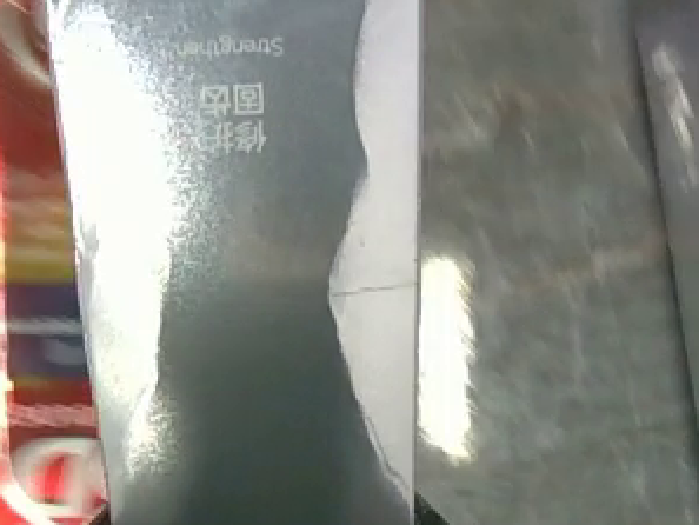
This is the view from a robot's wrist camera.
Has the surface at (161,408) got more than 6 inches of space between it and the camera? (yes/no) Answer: no
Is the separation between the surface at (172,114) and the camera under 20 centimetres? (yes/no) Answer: yes
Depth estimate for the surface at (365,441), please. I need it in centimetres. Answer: About 10.0 centimetres from the camera.
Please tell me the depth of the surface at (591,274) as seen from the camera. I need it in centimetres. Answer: Maybe 21.7 centimetres.
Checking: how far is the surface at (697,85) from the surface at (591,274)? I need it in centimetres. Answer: Somewhere around 4.6 centimetres.
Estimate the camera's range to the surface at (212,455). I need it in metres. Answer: 0.098 metres from the camera.
